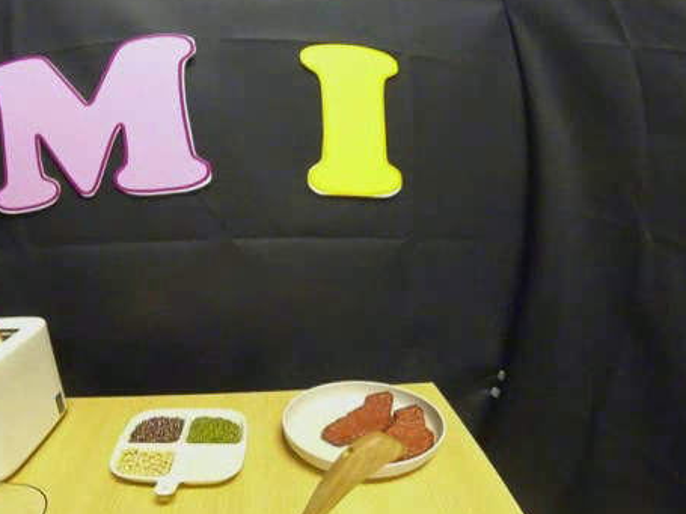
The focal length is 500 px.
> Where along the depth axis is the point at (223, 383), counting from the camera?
80.1 cm
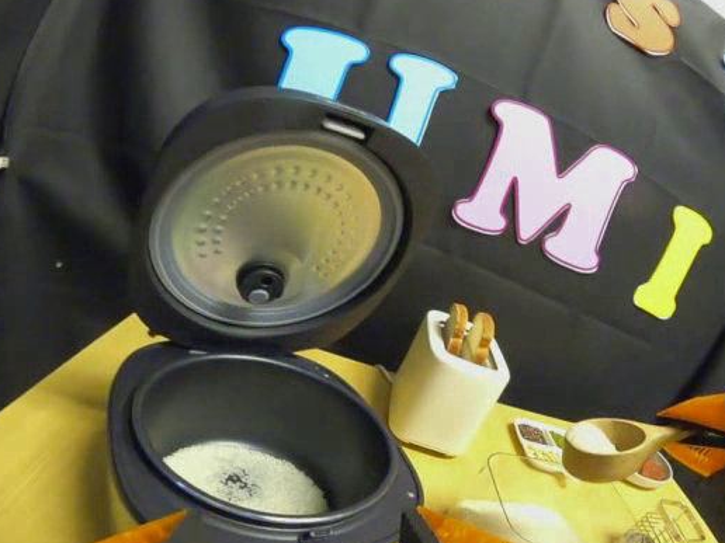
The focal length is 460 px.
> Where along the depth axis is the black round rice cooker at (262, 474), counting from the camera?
37.4 cm
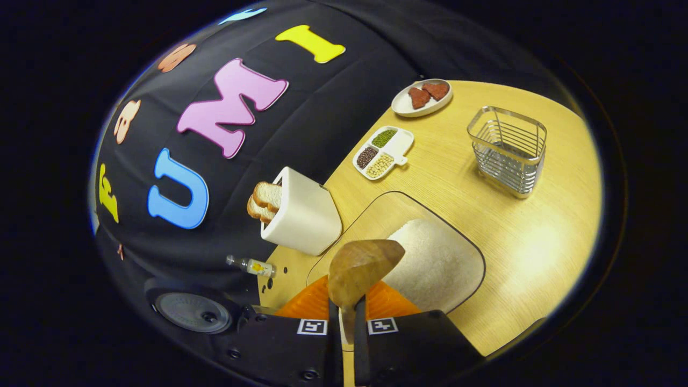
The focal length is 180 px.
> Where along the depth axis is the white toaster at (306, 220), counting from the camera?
33.9 cm
